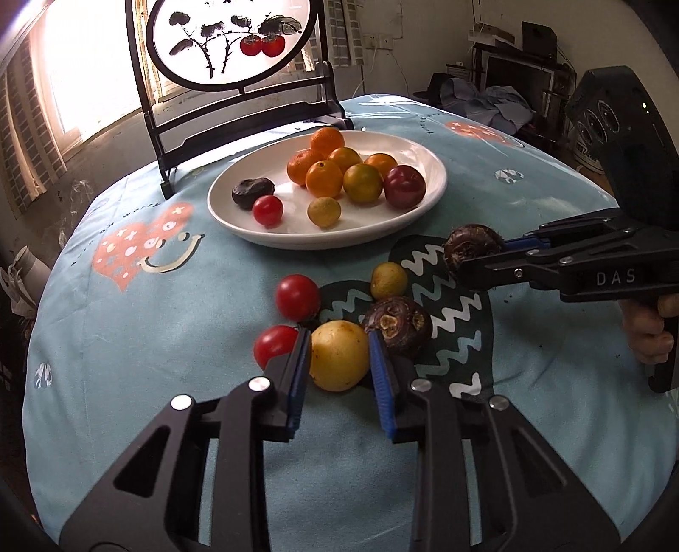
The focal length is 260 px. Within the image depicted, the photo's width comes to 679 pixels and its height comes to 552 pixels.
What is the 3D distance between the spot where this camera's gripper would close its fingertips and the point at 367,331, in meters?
0.02

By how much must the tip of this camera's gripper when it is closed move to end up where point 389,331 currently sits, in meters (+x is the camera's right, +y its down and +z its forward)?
(0.028, 0.000, 0.010)

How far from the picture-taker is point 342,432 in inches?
4.71

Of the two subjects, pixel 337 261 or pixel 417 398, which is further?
pixel 337 261

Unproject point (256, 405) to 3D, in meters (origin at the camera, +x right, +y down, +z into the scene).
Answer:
(-0.025, 0.041, 0.068)

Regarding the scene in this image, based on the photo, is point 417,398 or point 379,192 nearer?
point 417,398

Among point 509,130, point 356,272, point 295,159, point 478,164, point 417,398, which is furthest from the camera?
point 509,130

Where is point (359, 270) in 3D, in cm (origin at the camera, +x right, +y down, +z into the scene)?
(1.5, 0.1, 19.7)

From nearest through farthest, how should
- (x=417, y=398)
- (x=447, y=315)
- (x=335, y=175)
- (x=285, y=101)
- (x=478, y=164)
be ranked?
(x=417, y=398), (x=447, y=315), (x=335, y=175), (x=478, y=164), (x=285, y=101)

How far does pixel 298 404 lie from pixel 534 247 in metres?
0.15

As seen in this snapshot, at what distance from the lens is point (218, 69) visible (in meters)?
0.32

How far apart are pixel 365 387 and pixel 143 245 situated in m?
0.28

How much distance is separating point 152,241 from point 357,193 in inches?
9.22

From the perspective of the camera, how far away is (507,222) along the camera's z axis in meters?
0.22

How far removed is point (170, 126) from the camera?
324 mm

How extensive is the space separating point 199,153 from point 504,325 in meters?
0.50

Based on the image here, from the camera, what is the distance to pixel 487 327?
0.510 feet

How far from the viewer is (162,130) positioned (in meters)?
0.32

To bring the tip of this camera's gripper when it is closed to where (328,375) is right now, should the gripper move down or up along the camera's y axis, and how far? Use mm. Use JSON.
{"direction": "down", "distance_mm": 18}

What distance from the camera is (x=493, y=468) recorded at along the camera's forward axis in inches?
1.78

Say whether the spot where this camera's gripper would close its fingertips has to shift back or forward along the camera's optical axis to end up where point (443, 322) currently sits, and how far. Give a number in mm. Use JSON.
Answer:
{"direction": "forward", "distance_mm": 34}

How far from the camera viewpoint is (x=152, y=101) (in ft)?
2.01

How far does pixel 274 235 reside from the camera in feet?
0.58

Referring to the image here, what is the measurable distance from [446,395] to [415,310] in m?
0.08

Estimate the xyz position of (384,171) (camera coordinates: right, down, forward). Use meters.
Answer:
(0.047, -0.101, 0.253)

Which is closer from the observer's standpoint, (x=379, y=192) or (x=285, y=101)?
(x=379, y=192)
